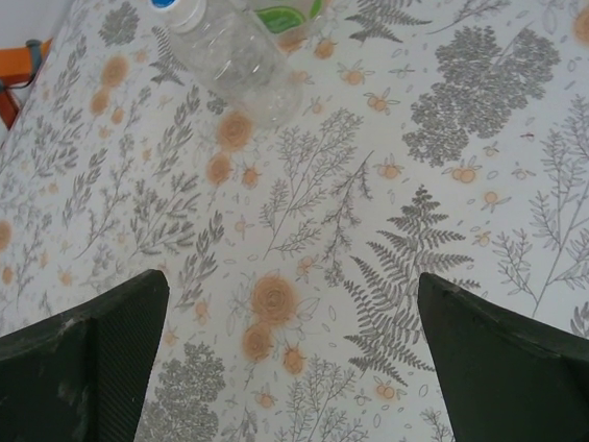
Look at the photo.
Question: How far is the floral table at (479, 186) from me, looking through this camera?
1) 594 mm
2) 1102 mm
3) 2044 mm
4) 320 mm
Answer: 4) 320 mm

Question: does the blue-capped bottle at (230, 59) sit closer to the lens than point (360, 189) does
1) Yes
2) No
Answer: 1) Yes

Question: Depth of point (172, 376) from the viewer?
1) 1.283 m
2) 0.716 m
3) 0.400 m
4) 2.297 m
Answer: 3) 0.400 m

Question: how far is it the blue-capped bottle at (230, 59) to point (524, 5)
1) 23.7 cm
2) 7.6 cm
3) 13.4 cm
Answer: 1) 23.7 cm

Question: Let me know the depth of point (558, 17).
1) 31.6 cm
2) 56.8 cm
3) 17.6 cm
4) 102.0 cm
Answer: 1) 31.6 cm

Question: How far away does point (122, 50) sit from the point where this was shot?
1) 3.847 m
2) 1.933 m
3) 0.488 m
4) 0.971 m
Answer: 3) 0.488 m

